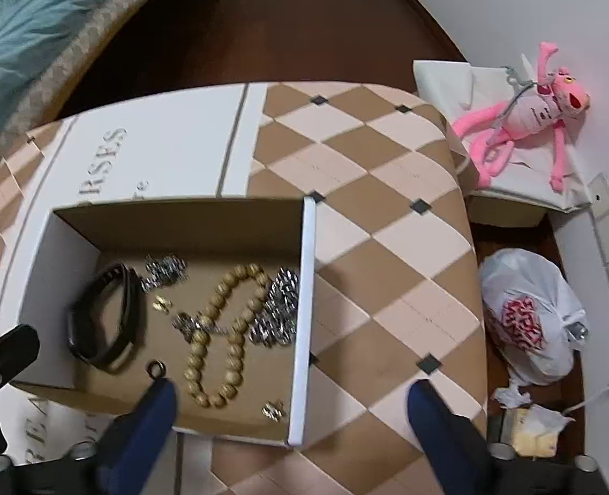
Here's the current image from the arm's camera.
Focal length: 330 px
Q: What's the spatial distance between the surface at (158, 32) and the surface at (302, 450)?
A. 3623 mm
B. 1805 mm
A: B
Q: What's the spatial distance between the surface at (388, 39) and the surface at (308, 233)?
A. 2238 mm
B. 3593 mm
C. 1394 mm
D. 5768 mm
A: C
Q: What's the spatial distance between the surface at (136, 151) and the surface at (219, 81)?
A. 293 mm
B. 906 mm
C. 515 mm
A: B
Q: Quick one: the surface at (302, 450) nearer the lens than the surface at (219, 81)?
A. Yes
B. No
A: A
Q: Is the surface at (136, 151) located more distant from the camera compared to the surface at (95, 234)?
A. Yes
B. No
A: A
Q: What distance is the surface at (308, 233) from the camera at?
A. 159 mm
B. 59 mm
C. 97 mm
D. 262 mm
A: A
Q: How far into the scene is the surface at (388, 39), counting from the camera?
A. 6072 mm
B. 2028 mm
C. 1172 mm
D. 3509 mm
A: C
